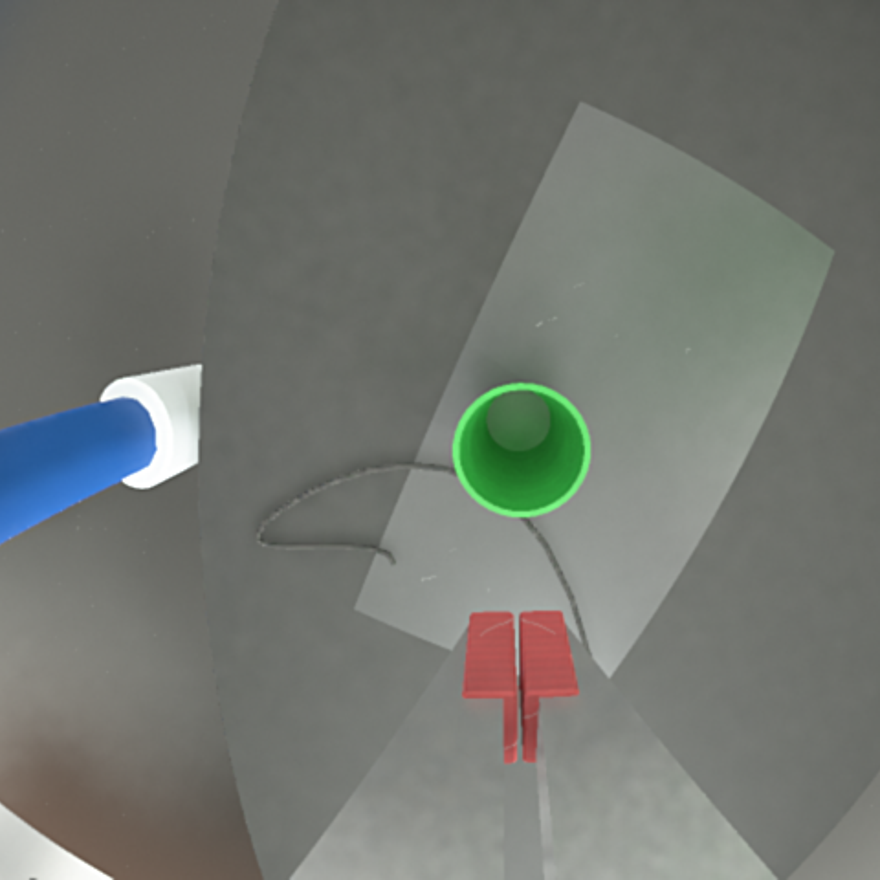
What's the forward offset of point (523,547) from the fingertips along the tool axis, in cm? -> 25.2
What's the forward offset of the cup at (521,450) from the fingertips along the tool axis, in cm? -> 24.9
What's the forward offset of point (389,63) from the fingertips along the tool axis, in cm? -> 25.6
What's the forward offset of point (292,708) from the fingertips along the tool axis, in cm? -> 25.7
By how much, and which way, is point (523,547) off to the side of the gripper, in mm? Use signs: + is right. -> 15
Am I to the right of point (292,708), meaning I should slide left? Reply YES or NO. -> YES.
